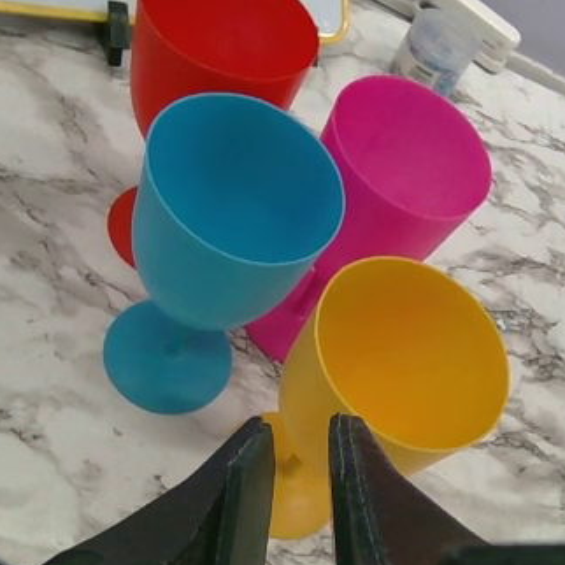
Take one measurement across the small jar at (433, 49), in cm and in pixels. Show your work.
Physical span ≈ 5.6 cm
Edge pixels: (405, 35), (466, 66)
Span in the image = √((466 − 405)² + (66 − 35)²) = 68 px
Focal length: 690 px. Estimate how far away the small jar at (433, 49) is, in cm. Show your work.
Distance = focal length × physical span ÷ span in the image = 690 × 5.6 ÷ 68 = 56.8 cm
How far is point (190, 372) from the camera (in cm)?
39.9
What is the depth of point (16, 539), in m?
0.331
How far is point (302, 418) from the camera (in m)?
0.273
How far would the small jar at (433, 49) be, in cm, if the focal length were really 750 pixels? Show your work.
Distance = focal length × physical span ÷ span in the image = 750 × 5.6 ÷ 68 = 61.8 cm
